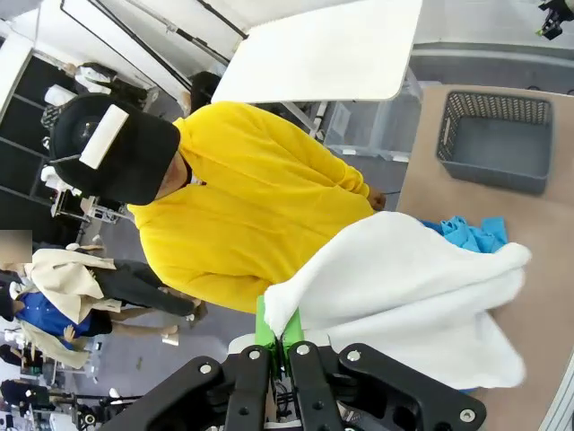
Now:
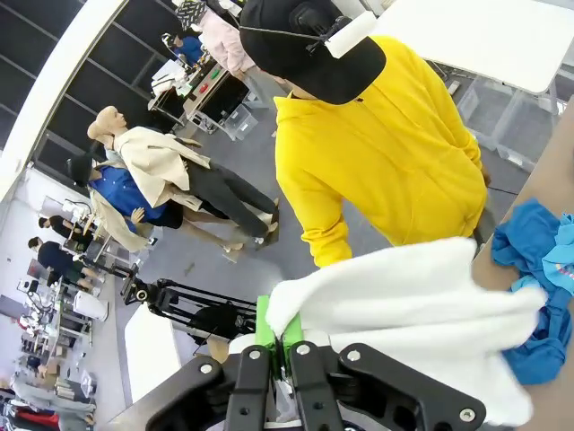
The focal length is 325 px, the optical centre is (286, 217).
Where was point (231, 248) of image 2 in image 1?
[168, 332]
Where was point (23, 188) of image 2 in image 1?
out of view
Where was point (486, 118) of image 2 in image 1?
[361, 126]
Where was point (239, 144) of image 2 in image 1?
hidden
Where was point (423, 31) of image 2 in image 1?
[270, 71]
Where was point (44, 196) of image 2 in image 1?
out of view
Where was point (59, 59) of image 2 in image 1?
out of view
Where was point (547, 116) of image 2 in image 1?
[418, 102]
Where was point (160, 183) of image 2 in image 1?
[76, 299]
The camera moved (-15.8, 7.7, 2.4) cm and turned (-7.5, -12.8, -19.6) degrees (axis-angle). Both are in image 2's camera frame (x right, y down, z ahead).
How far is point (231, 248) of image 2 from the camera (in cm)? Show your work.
In image 1: (168, 332)
Lens distortion: too large to triangulate
Estimated depth ≈ 274.3 cm
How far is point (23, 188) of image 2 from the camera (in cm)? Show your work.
In image 1: out of view, so can't triangulate
Estimated depth ≈ 452.6 cm
